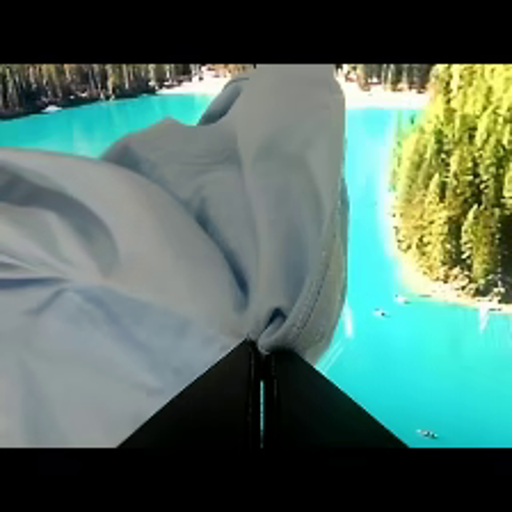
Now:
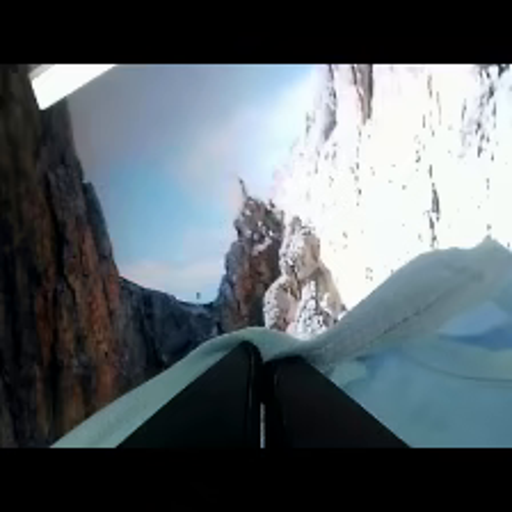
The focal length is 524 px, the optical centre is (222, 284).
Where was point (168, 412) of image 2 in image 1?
on the gripper
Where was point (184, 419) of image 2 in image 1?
on the gripper
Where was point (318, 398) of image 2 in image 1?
on the gripper
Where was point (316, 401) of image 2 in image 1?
on the gripper
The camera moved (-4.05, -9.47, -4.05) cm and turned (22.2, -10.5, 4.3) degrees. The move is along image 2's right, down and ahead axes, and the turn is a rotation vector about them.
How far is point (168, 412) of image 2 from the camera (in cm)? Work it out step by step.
Match in image 1: it moves with the camera, so can't triangulate
Estimated depth ≈ 11.8 cm
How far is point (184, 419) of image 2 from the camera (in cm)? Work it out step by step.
Match in image 1: it moves with the camera, so can't triangulate
Estimated depth ≈ 11.4 cm
